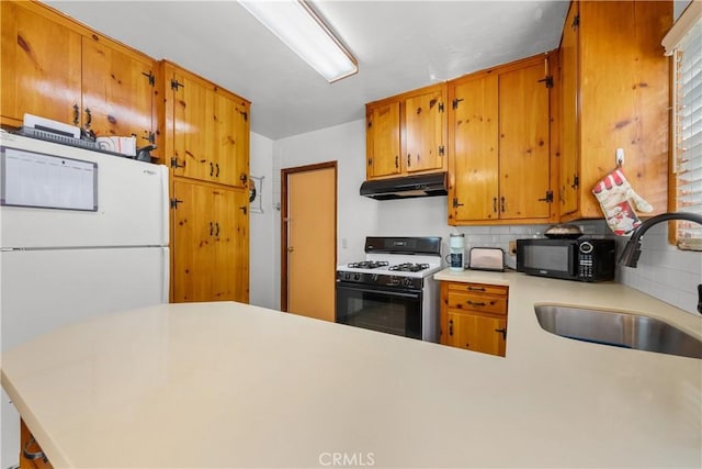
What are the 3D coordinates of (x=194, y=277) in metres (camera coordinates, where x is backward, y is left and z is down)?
(-2.27, 1.29, 0.35)

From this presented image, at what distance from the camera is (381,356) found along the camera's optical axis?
65 centimetres

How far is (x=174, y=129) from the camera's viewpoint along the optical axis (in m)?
2.15

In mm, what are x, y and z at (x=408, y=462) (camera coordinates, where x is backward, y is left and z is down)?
(-349, -73, 291)

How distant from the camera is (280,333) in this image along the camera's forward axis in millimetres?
811

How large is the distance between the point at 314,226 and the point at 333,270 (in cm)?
62

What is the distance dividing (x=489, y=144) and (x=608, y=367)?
1.98 m

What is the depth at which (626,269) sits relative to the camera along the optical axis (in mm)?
1669

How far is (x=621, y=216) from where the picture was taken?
4.18ft

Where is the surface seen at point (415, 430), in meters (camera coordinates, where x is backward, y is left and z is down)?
(-0.40, -0.09, 0.29)

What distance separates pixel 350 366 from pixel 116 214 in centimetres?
171

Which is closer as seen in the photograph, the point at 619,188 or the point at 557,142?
the point at 619,188

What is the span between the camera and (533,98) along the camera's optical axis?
2.06 meters

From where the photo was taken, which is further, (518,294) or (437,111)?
(437,111)

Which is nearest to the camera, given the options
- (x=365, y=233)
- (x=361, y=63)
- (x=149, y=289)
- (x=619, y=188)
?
(x=619, y=188)

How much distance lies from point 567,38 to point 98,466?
2536mm

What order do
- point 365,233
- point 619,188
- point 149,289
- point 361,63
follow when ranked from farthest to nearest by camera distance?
point 365,233
point 361,63
point 149,289
point 619,188

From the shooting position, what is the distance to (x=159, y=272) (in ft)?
5.79

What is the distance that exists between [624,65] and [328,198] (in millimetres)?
2617

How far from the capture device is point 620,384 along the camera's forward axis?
0.55 metres

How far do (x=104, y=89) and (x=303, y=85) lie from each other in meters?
1.40

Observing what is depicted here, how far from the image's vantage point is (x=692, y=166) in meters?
1.13

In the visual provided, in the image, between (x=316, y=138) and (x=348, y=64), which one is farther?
(x=316, y=138)
